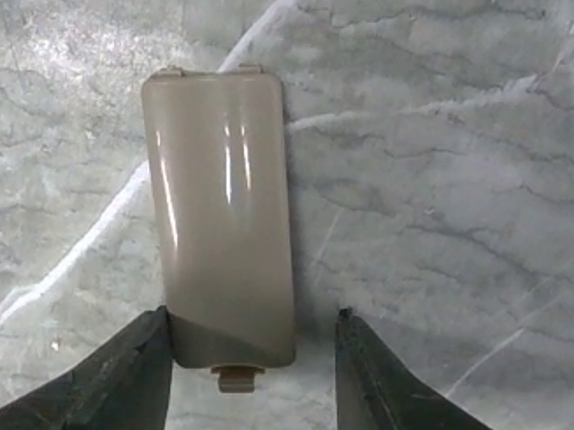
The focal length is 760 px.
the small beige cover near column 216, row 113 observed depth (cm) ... 13
